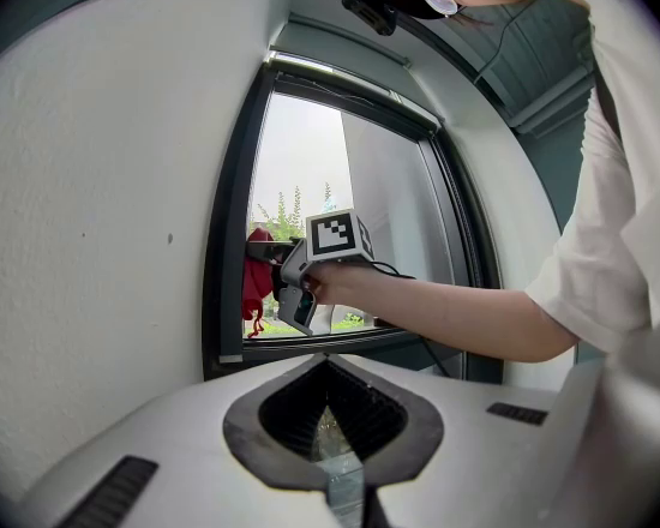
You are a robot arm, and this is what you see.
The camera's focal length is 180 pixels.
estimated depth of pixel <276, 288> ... 0.259 m
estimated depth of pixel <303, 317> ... 0.230 m
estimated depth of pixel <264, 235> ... 0.307 m
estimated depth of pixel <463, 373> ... 0.508 m
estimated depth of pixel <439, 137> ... 0.615 m
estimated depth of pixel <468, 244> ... 0.518 m
